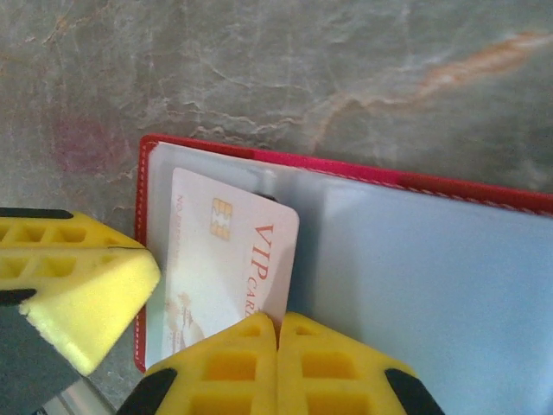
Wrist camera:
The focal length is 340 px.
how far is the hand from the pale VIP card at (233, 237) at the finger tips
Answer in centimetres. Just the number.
3.0
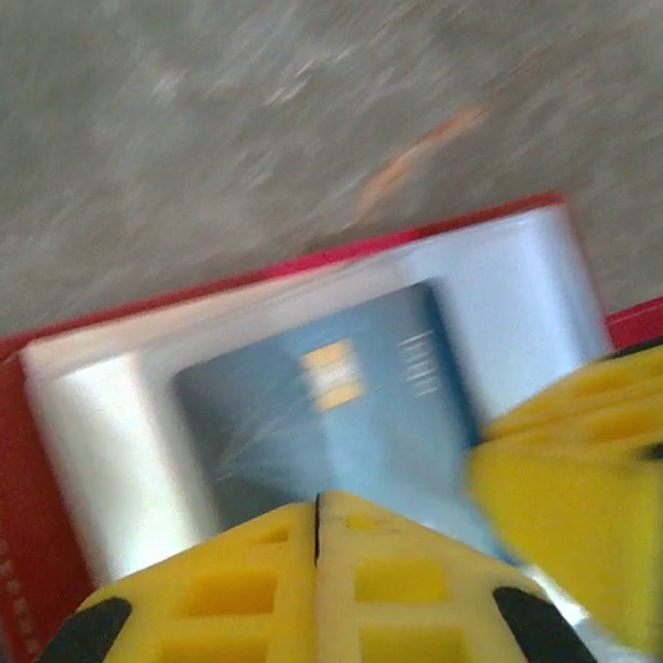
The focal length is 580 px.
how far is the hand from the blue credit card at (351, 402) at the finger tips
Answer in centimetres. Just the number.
2.3
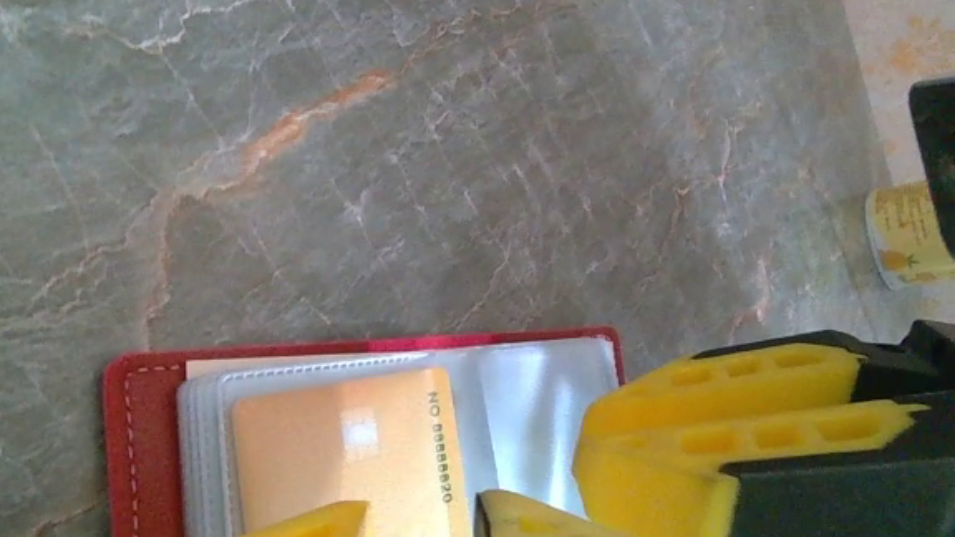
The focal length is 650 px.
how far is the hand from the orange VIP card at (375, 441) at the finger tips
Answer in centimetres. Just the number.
4.3
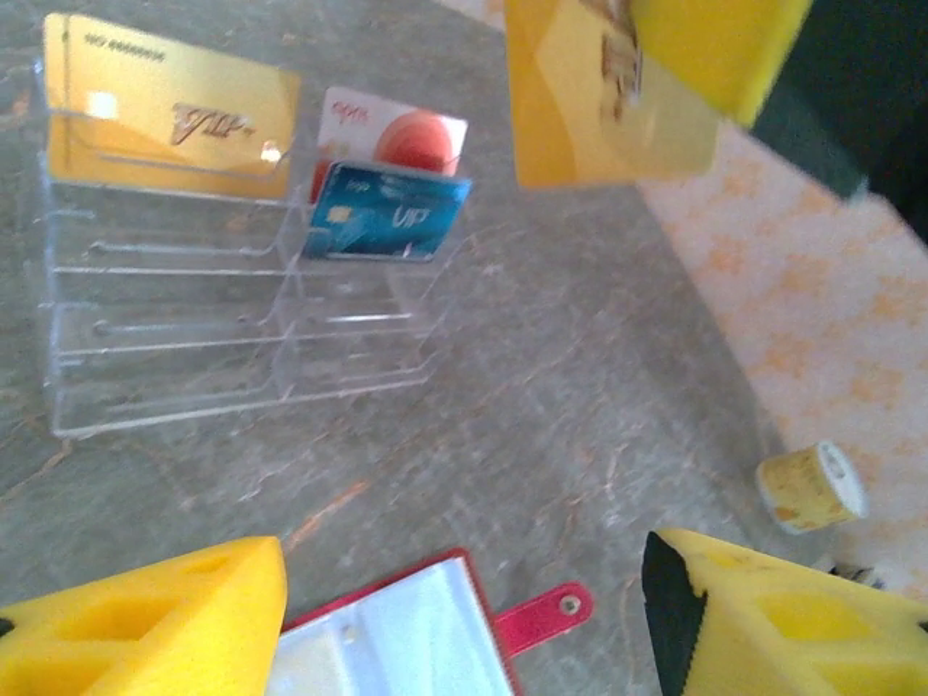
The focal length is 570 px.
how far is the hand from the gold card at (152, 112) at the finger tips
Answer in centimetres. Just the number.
21.4
